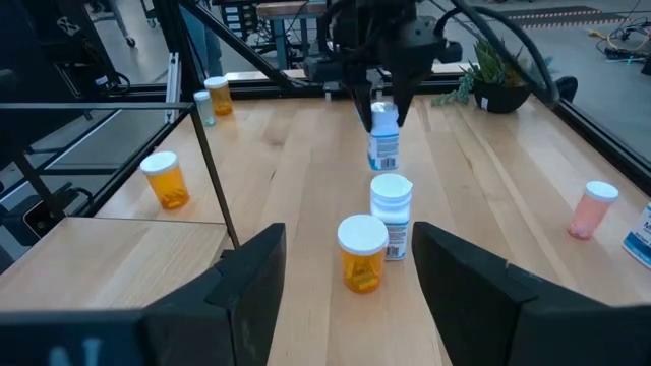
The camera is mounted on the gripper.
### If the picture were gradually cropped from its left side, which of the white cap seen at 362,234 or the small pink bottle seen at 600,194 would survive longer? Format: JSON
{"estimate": "the small pink bottle"}

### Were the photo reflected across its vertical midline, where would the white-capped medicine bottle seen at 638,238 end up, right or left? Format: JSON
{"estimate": "left"}

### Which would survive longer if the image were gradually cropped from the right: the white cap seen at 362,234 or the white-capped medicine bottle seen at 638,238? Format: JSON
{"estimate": "the white cap"}

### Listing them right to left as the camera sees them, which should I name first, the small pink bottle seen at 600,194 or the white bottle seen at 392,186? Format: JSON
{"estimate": "the small pink bottle"}

